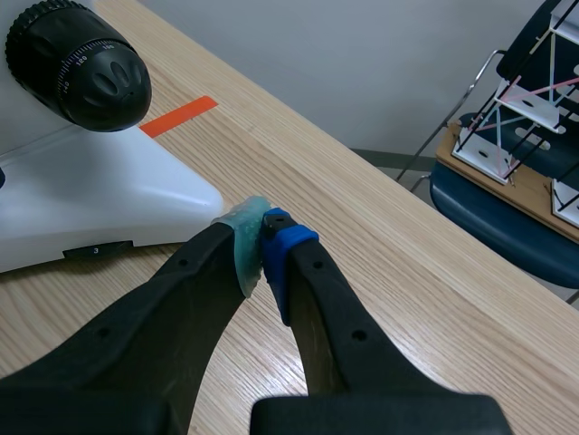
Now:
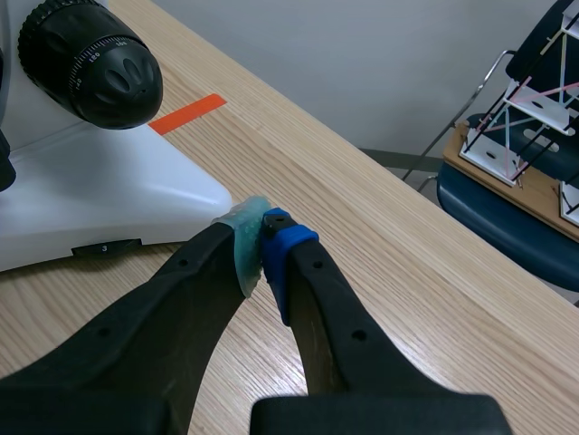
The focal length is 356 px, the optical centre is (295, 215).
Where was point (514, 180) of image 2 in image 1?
[506, 178]
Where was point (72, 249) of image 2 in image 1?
[64, 252]
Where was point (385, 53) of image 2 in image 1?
[377, 53]
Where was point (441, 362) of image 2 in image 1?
[432, 358]
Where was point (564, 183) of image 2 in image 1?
[555, 181]
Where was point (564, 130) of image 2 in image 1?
[554, 128]
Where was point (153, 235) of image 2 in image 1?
[144, 237]
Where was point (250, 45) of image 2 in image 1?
[242, 47]
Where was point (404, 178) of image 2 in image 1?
[398, 178]
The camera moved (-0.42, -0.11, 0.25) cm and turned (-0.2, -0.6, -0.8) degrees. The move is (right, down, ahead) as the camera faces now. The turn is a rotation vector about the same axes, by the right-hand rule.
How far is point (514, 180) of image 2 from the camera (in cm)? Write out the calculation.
Same point in image 1: (506, 178)
Lens distortion: small
Without the rotation = (506, 178) rotated by (0.2, 0.6, 0.8) degrees = (512, 180)
Disparity in x = 512 - 514 = -2 px, too small to triangulate
Depth by eye ~ 89.3 cm
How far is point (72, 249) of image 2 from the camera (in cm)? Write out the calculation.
Same point in image 1: (64, 252)
Lens distortion: small
Without the rotation = (64, 252) rotated by (0.2, 0.6, 0.8) degrees = (69, 247)
Disparity in x = 69 - 72 = -3 px, too small to triangulate
Depth by eye ~ 23.2 cm
